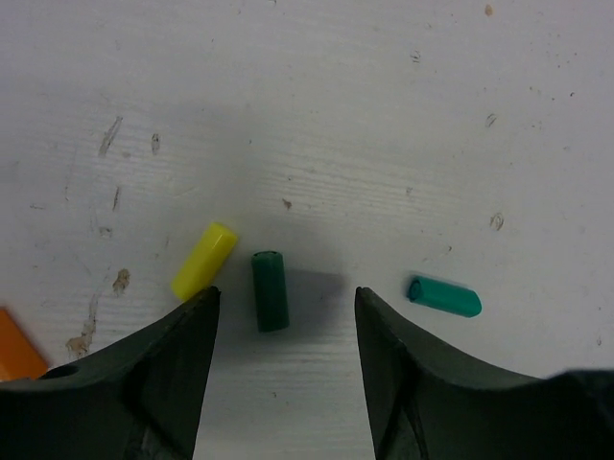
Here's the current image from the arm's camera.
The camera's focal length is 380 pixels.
The distance from the camera to the spot at (276,57) is 14 centimetres.
In this image, the depth of the spot at (239,172) is roughly 15 centimetres.
The distance from the camera to the spot at (571,150) is 17 centimetres.
Depth-wise, of the spot at (418,332) and the spot at (428,39), the nearer is the spot at (418,332).
The spot at (114,262) sits 14 centimetres from the camera.
